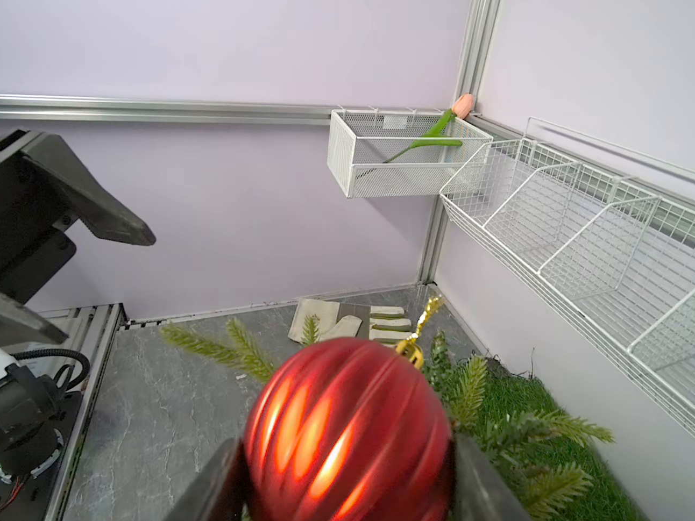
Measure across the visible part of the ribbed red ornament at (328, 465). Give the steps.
True size: about 4.6 cm
Opposite edges: (249, 469), (451, 459)
Apparent size = sqrt((451 - 249)^2 + (469 - 459)^2) = 202 px
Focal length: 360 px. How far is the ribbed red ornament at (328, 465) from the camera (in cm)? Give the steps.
Distance from the camera = focal length * true size / apparent size = 360 * 4.6 / 202 = 8.2 cm
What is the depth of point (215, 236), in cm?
74.4
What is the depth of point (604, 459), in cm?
51.2
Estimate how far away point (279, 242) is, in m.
0.788
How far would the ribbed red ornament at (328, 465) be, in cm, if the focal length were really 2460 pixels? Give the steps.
Distance from the camera = focal length * true size / apparent size = 2460 * 4.6 / 202 = 56.0 cm
